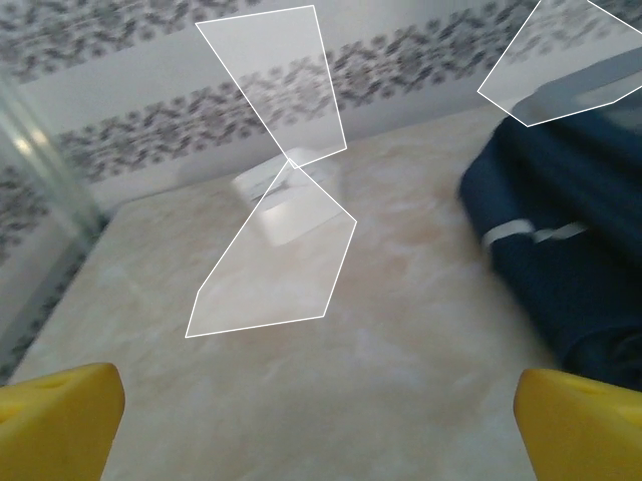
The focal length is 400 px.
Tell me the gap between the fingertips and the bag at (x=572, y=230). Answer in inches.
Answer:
7.7
